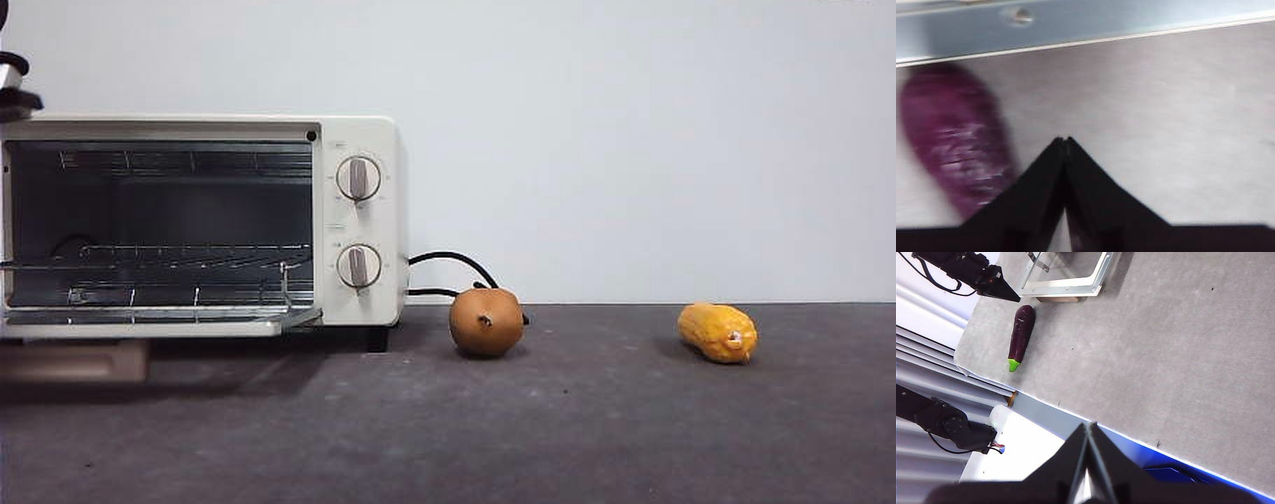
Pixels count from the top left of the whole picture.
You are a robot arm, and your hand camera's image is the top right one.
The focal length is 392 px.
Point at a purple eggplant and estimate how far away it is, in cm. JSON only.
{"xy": [955, 134], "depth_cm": 17.7}
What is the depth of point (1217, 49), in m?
0.221
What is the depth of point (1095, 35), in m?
0.158
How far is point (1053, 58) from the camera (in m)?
0.210
